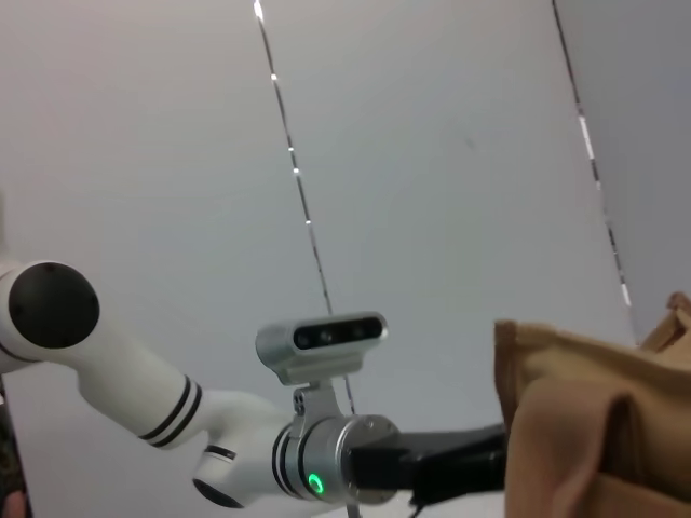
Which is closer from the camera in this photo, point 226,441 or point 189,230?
point 226,441

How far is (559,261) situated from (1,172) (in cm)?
72.1

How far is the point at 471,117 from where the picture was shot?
0.902m

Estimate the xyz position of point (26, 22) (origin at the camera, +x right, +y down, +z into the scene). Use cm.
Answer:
(-39.4, -28.8, 79.6)

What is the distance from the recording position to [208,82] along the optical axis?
2.737 ft

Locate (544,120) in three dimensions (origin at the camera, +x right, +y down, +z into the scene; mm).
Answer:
(268, -196, 917)

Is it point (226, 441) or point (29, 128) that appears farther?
point (29, 128)

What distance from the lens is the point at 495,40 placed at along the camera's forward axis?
915mm

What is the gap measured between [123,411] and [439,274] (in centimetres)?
49.0

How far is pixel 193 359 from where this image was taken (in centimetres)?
81.5

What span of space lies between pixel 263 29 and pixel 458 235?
0.373m

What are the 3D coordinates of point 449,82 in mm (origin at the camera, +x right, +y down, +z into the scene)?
(133, -244, 900)

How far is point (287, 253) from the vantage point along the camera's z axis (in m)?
0.844

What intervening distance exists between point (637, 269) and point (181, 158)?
24.14 inches

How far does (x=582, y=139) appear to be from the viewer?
92.1 cm

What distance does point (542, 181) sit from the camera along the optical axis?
0.911 meters

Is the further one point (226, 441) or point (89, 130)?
point (89, 130)

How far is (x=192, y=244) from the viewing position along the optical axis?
0.822m

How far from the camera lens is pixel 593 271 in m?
0.912

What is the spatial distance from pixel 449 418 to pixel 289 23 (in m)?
0.566

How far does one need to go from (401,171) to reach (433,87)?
0.408 ft
